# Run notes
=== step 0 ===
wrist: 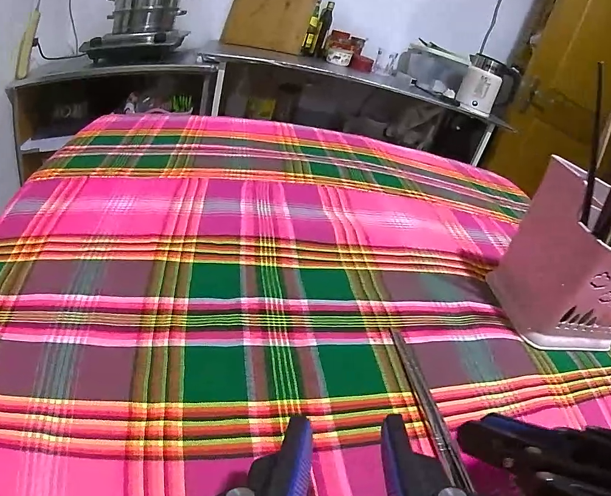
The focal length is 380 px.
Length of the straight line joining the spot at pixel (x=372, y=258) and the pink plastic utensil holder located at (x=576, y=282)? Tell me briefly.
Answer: Close to 0.168 metres.
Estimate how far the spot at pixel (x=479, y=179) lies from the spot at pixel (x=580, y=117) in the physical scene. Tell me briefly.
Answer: Best guess: 1.347 metres.
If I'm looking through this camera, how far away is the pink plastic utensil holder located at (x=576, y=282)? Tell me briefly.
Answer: Somewhere near 0.230 metres.
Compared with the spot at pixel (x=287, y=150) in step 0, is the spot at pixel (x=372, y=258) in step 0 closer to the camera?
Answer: Yep.
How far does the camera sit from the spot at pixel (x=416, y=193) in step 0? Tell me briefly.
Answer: The spot at pixel (x=416, y=193) in step 0 sits about 0.448 metres away.
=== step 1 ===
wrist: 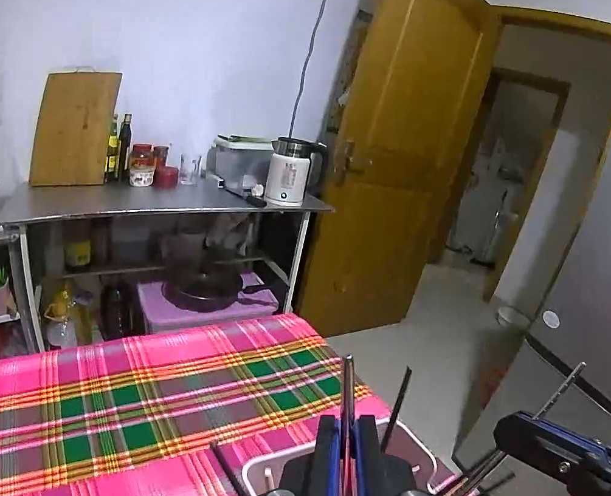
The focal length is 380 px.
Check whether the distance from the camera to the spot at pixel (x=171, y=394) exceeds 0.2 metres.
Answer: Yep.
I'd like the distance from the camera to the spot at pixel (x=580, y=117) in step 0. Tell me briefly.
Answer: Its depth is about 1.363 metres.
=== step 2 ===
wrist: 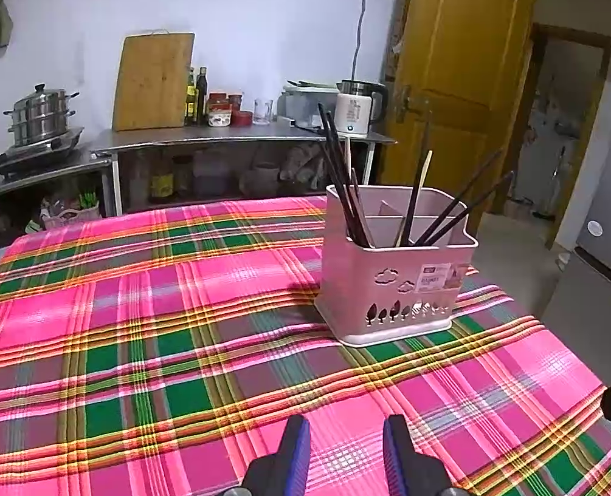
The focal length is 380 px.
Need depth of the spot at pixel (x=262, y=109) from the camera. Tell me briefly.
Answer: Roughly 1.677 metres.
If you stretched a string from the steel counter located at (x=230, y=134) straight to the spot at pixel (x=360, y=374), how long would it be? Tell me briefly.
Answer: 1.212 metres
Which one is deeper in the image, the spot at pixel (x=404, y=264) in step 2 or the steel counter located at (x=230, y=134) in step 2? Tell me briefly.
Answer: The steel counter located at (x=230, y=134) in step 2, by depth.
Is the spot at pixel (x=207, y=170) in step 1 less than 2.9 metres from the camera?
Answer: Yep.
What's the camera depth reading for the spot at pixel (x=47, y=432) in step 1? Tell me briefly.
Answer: That's 0.332 metres.
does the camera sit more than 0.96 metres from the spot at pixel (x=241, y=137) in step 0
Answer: Nope.
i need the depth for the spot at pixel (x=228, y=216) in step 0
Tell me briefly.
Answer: 0.318 metres, roughly.
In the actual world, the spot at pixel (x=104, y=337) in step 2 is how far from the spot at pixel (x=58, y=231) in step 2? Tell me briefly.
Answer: Best guess: 0.375 metres.
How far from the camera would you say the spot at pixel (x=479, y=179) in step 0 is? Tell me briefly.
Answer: I'd estimate 0.610 metres.
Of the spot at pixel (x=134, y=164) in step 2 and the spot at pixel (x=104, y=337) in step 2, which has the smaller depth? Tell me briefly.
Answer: The spot at pixel (x=104, y=337) in step 2, I think.
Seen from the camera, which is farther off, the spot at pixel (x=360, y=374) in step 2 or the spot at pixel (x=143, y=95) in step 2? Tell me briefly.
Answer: My answer is the spot at pixel (x=143, y=95) in step 2.
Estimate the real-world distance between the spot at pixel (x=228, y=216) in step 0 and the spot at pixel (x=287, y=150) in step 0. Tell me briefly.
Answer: approx 0.199 metres
